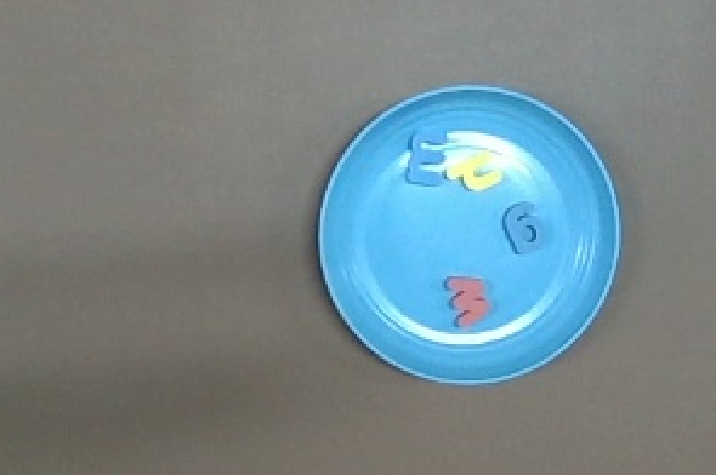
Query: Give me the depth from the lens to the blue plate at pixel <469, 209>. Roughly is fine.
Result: 63cm
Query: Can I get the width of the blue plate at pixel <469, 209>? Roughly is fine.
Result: 20cm
